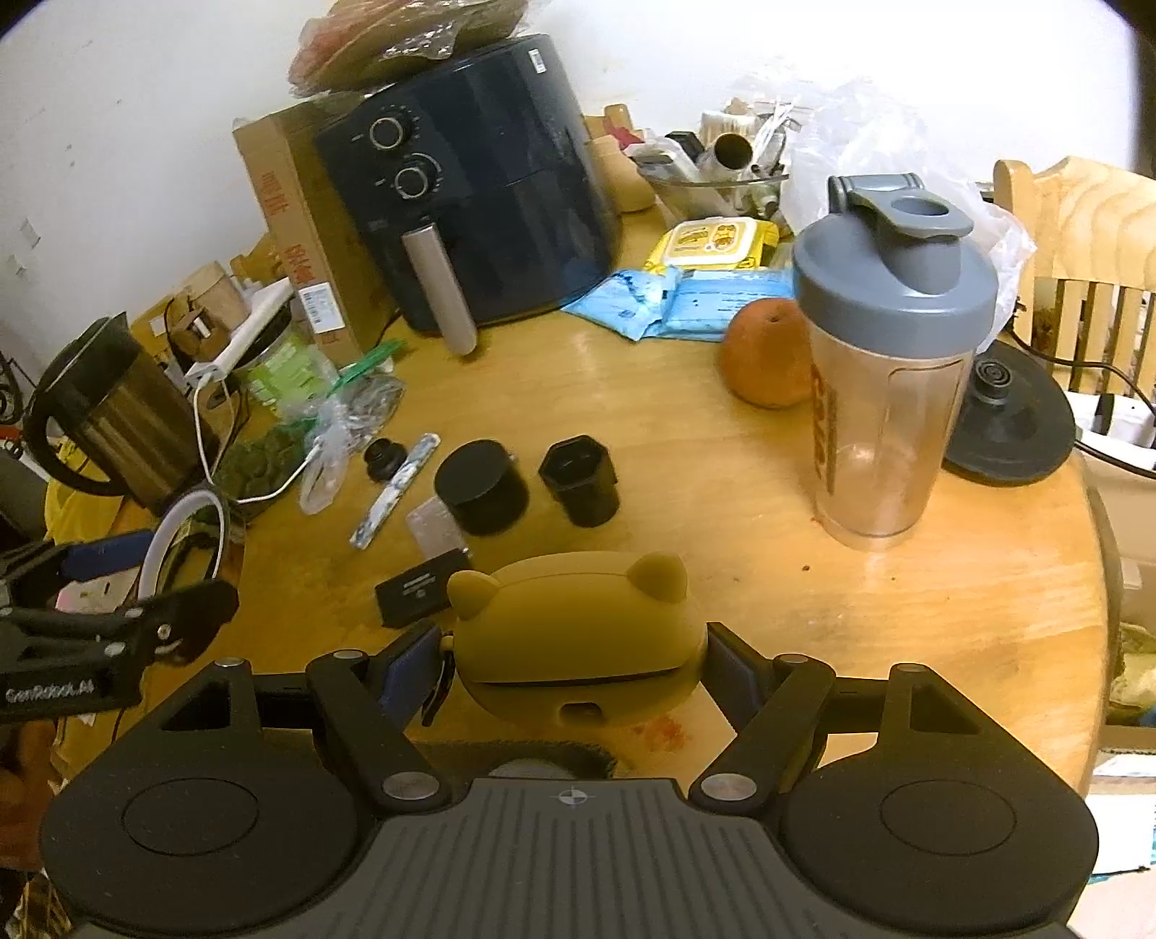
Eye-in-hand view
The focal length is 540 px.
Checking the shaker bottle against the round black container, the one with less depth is the shaker bottle.
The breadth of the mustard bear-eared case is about 6 cm.
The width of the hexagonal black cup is 4 cm.
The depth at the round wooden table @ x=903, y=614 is 26 cm.
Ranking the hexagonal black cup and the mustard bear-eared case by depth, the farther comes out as the hexagonal black cup.
